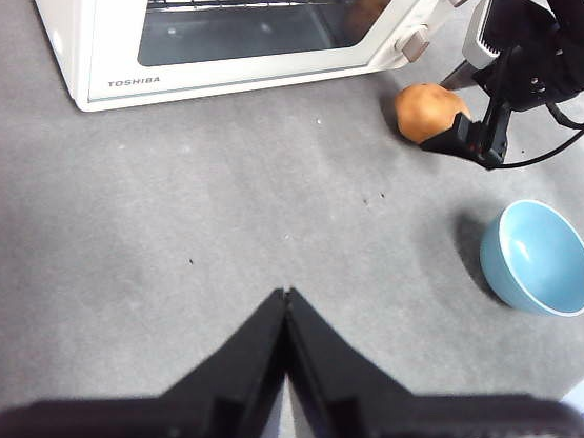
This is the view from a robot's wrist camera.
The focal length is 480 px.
Can you see whether the cream TOSHIBA oven at (236, 28) or point (51, 383) is farther from the camera? Return JSON. Answer: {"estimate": "cream TOSHIBA oven at (236, 28)"}
Is a blue bowl in the frame? Return JSON. Answer: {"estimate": true}
What is the distance between point (441, 63) and the orange-brown potato at (426, 112), measured point to point? In cm, please. Return JSON. Answer: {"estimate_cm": 16.6}
